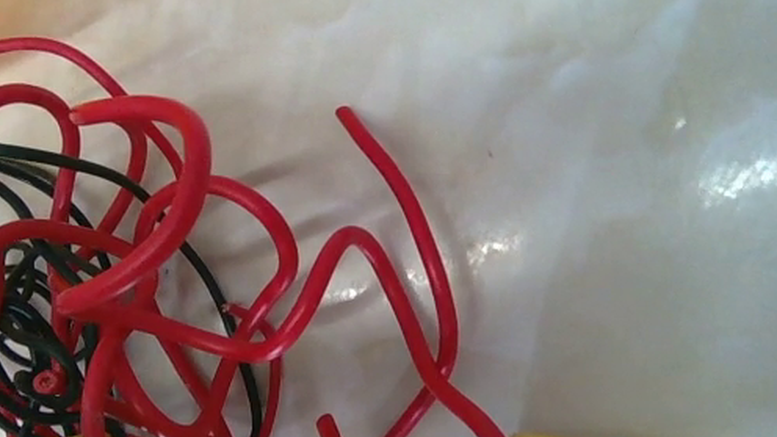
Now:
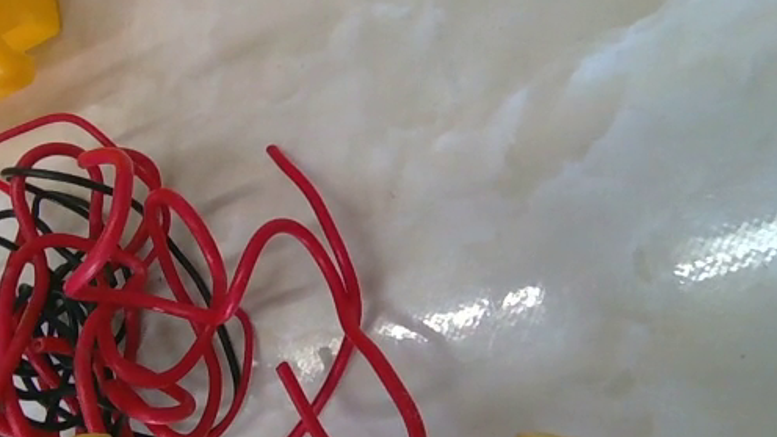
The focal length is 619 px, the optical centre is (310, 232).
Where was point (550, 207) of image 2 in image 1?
[733, 165]
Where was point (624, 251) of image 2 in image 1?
out of view
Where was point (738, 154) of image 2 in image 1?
out of view
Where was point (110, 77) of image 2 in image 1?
[83, 2]
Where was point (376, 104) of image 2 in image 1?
[464, 23]
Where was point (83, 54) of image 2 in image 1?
out of view
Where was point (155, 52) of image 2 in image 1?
out of view
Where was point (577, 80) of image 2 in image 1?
out of view
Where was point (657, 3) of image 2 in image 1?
out of view
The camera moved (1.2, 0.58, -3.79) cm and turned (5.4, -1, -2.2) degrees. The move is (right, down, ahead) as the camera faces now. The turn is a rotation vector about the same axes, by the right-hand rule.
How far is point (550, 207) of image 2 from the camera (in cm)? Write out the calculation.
Match in image 1: (733, 165)
Lens distortion: small
Without the rotation = (733, 165) rotated by (-5.4, 1, 2.2) degrees = (748, 240)
Parallax in x = 748 - 550 = 198 px
Pixels from centre = 748 - 310 = 438 px
Depth = (focal length * move right - pixels from centre * move ahead) / parallax = (619 * 1.2 - 438 * (-3.79)) / 198 = (742.8 - (-1660.02)) / 198 = 2402.82 / 198 = 12.1 cm
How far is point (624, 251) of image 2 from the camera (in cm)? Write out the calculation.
Match in image 1: out of view, so can't triangulate
Depth by eye: about 11.4 cm
